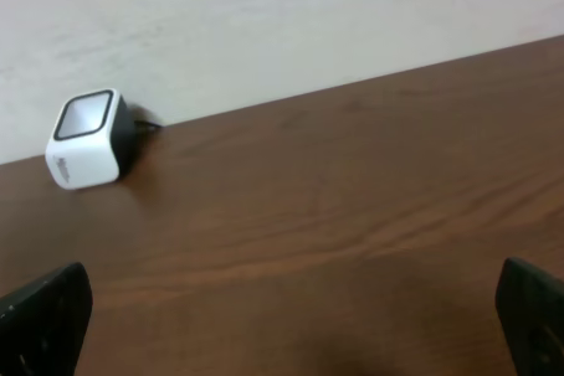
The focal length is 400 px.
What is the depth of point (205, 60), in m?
0.57
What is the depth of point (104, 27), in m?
0.54
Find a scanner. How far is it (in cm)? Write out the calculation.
Pixel: (88, 142)
Opposite edges: (46, 150), (135, 128)
Span in pixels = √((135 - 46)² + (150 - 128)²) = 92 px
True span ≈ 11.5 cm
Depth = focal length · true span / span in pixels = 400 · 11.5 / 92 = 50.0 cm
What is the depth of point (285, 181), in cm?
43.3
